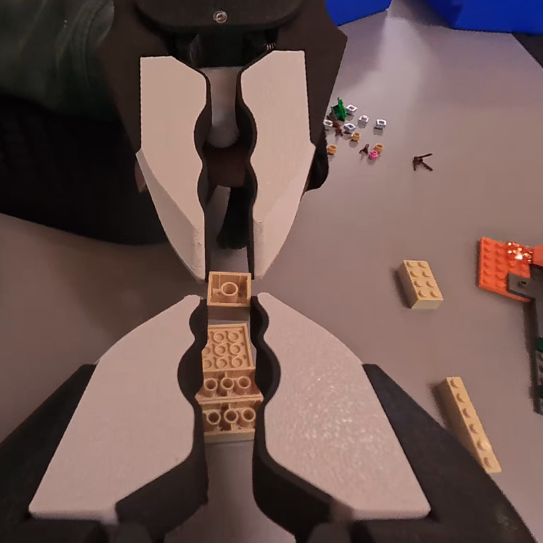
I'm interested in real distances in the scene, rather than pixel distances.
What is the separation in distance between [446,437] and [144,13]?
0.601 feet

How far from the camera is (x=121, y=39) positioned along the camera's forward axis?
0.544 ft

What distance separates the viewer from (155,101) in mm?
159

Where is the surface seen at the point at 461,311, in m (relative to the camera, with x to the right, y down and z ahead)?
(0.117, 0.028, 0.256)

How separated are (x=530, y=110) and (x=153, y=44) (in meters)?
0.438

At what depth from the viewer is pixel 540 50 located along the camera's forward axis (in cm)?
58.7

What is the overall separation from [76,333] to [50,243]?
0.236 feet

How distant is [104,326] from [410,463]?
0.581 feet

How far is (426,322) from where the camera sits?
0.804 feet

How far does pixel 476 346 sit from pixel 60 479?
0.239 meters

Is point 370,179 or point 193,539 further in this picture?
point 370,179

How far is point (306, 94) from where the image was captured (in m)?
0.166

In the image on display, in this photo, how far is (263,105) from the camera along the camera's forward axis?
6.39 inches

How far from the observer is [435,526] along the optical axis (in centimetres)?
5.9

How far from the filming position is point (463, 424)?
0.635ft

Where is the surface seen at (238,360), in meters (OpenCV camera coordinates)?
(-0.019, 0.048, 0.199)

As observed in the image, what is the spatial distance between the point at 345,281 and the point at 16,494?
0.221 m

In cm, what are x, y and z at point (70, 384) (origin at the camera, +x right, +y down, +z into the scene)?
(-4.6, 2.6, 8.1)

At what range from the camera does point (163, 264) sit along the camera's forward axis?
0.239 meters
